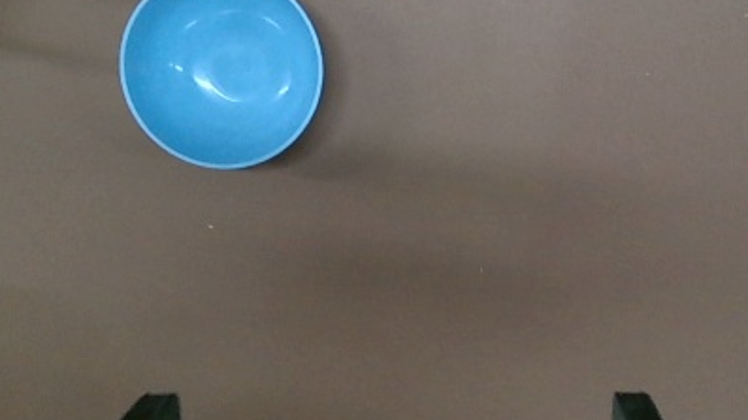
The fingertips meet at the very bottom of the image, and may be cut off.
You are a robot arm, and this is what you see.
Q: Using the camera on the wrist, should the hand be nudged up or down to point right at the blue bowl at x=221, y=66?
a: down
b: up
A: b: up
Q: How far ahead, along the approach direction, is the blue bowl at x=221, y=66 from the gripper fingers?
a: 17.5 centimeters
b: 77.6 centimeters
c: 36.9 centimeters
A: c: 36.9 centimeters
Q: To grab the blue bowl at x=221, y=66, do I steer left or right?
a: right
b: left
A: b: left
